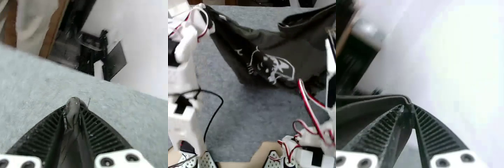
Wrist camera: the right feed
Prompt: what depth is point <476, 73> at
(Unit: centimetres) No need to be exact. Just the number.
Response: 70

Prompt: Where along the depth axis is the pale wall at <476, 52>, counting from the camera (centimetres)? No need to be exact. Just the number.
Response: 73

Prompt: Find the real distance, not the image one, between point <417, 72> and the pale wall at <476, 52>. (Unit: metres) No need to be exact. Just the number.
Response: 0.41

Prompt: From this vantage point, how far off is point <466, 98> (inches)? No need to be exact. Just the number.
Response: 27

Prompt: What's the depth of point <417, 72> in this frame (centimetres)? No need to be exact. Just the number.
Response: 103

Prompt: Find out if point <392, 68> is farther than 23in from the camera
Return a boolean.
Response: true

